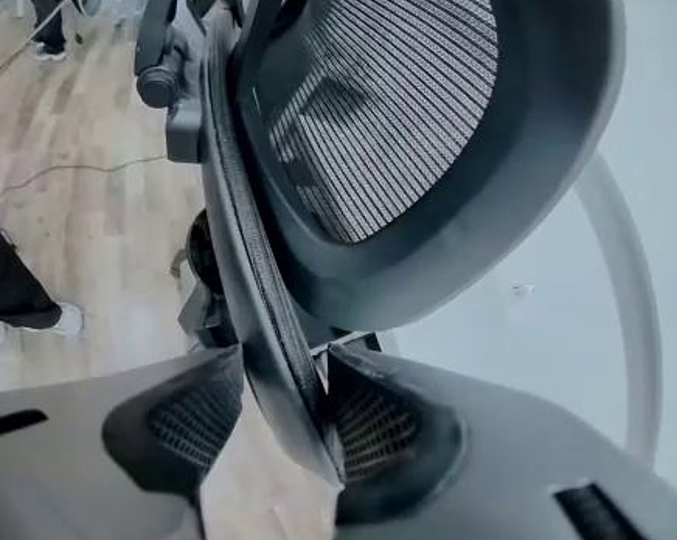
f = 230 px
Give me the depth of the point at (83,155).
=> 61.2 cm
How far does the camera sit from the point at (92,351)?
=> 55.8 cm
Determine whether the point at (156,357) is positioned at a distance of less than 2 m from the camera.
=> yes
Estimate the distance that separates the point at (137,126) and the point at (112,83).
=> 47.9 cm
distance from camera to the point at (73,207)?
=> 57.5 cm
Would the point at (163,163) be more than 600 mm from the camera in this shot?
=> yes
